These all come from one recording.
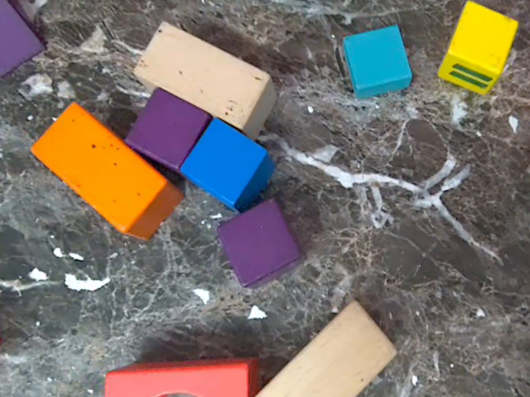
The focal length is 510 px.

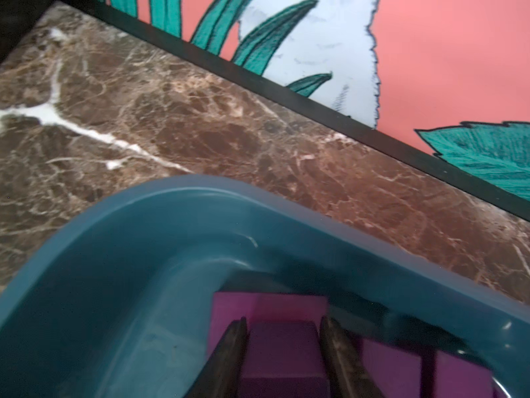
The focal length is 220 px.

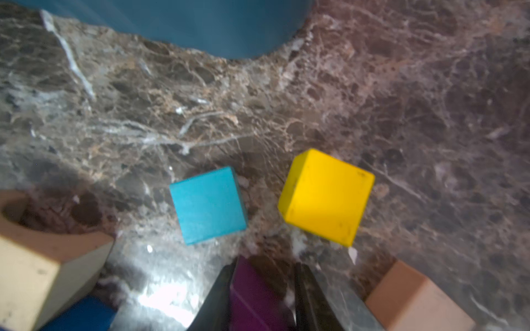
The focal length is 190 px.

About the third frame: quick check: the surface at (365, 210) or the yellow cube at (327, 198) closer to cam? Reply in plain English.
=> The nearer to the camera, of the surface at (365, 210) and the yellow cube at (327, 198), is the yellow cube at (327, 198).
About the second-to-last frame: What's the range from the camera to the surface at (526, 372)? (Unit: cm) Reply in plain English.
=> The camera sees the surface at (526, 372) at a depth of 9.8 centimetres.
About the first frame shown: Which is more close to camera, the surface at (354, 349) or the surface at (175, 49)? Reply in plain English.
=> Of the surface at (354, 349) and the surface at (175, 49), the one in front from the camera's view is the surface at (354, 349).
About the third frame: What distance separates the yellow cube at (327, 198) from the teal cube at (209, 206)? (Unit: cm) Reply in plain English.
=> The direct distance between the yellow cube at (327, 198) and the teal cube at (209, 206) works out to 5.2 centimetres.
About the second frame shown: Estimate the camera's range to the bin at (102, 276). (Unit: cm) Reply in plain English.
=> The bin at (102, 276) is at a depth of 8.8 centimetres.
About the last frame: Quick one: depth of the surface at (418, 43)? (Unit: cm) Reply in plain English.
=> The range from the camera to the surface at (418, 43) is 10.5 centimetres.
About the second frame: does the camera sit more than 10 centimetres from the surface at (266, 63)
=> yes
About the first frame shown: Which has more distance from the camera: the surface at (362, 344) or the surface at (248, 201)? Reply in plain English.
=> Measured from the camera, the farther of the surface at (248, 201) and the surface at (362, 344) is the surface at (248, 201).
